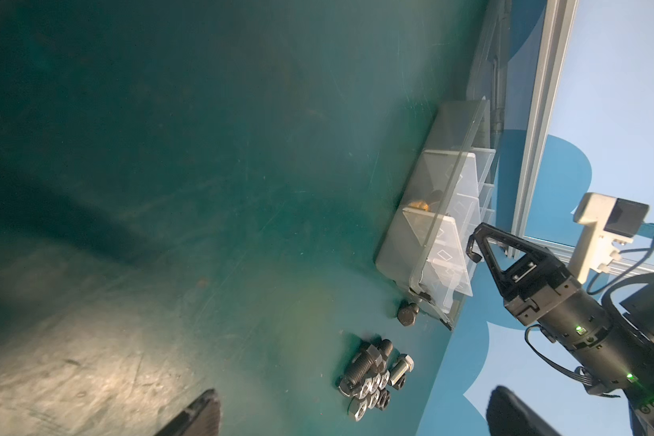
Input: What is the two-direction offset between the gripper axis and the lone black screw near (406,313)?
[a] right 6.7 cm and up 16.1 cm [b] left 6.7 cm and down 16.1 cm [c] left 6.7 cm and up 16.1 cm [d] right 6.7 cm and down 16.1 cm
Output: [d]
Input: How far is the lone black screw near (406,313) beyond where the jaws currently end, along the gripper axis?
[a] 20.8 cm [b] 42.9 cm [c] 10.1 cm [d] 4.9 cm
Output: [a]
